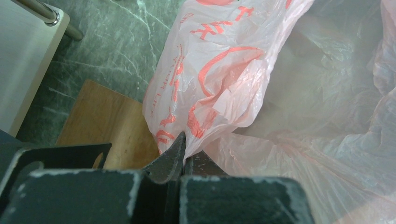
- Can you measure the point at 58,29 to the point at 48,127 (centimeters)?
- 19.2 cm
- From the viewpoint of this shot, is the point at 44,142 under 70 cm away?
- yes
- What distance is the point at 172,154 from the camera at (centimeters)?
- 9.9 cm
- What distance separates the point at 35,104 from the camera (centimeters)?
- 41.2 cm
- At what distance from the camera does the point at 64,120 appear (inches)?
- 15.8 in
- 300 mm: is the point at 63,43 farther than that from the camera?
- yes
